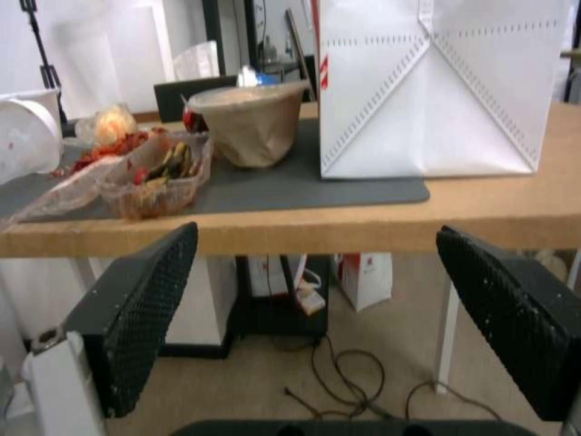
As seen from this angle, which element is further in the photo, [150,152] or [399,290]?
[399,290]

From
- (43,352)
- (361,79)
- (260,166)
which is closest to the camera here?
(43,352)

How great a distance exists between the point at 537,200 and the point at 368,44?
159 mm

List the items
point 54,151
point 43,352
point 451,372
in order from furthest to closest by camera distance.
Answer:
point 451,372
point 54,151
point 43,352

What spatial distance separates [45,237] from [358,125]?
0.991ft

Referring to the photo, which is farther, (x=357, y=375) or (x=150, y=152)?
(x=357, y=375)

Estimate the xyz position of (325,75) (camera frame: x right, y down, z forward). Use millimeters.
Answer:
(32, -96, 262)

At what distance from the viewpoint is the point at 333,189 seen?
276mm

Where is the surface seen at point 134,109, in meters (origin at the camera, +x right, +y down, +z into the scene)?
(-0.477, -0.250, 0.890)

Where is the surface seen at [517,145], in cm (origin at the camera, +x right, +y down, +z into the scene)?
(19.9, -4.8, 25.3)

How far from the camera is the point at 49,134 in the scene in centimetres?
42.1

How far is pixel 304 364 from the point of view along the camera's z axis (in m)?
1.128

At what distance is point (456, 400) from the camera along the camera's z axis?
37.09 inches

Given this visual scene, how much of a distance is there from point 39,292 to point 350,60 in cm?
148.4

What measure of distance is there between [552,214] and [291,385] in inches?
39.12

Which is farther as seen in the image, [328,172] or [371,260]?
[371,260]

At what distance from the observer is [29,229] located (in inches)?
10.72

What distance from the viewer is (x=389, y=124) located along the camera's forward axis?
268 millimetres

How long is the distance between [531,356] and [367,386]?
106.2 centimetres

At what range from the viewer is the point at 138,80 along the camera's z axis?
33.52 inches

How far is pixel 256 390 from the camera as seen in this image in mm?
1056

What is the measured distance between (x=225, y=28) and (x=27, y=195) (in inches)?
32.78

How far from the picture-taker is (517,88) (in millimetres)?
242
